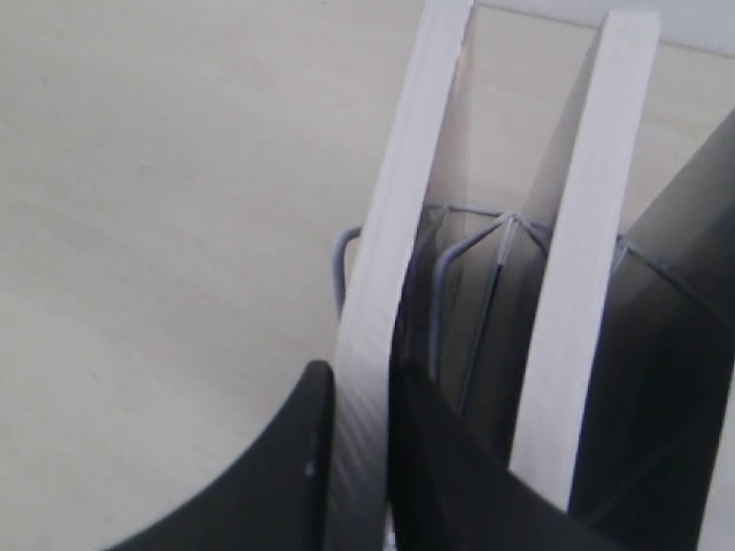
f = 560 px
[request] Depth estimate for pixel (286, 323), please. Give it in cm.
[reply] Close to 34.7 cm.
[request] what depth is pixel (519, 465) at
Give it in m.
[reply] Estimated at 0.097 m.
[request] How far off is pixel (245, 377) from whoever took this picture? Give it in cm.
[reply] 34.0 cm or so.
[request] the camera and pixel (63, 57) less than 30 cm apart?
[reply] no
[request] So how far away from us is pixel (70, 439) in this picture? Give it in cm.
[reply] Depth: 34.7 cm.
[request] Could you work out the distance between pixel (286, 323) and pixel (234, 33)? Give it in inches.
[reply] 9.3 in
